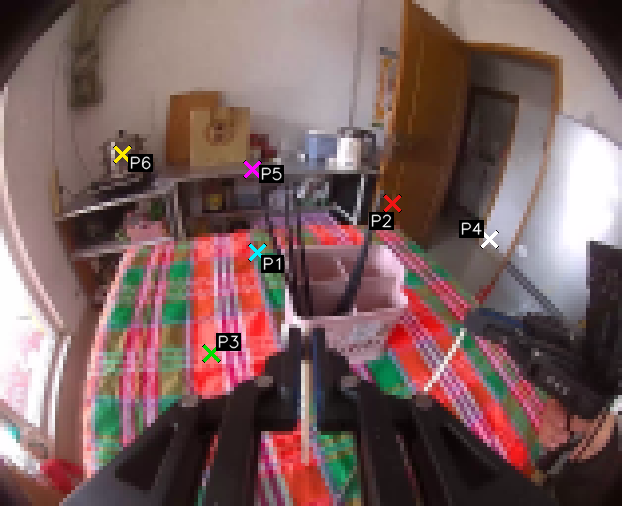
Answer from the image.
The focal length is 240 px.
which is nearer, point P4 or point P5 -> Going with point P5.
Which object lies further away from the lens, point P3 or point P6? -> I'd go with point P6.
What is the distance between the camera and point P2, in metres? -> It's about 1.455 m away.
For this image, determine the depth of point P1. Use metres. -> About 0.522 m from the camera.
